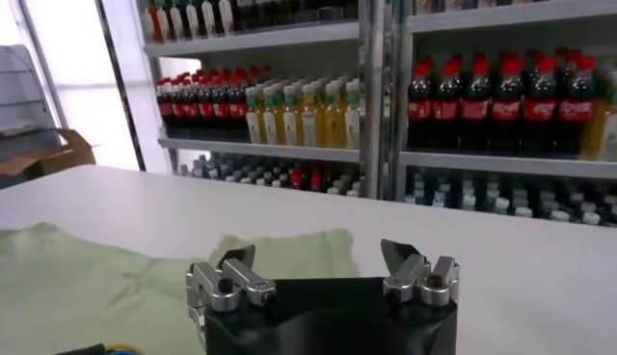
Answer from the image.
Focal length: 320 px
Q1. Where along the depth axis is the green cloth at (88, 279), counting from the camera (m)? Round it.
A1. 0.38

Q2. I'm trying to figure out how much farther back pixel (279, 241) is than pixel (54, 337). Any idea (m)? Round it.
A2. 0.12

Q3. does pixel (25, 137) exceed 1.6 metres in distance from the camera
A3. Yes.

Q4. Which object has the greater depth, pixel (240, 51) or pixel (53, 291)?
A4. pixel (240, 51)

